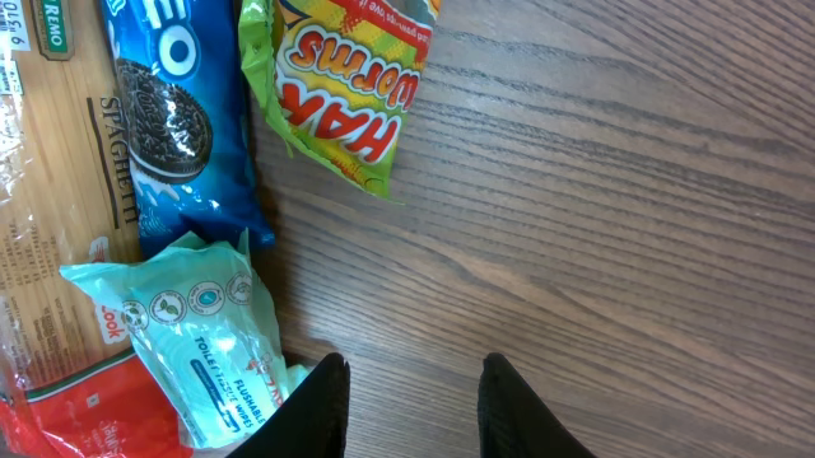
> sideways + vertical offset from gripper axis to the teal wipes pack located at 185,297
The sideways and vertical offset from the gripper's axis to the teal wipes pack located at 185,297 is 9.2 cm to the left and 2.8 cm down.
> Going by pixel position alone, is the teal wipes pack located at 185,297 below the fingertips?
No.
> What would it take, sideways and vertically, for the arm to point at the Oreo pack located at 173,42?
Needs 8.5 cm to the left and 6.8 cm up to point at the Oreo pack located at 173,42.
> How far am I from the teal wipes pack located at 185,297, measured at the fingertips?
The fingertips are 11.9 cm from the teal wipes pack located at 185,297.
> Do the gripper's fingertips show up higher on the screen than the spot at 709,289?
No.
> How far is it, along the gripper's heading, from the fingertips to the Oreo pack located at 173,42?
Estimated 9.4 cm.
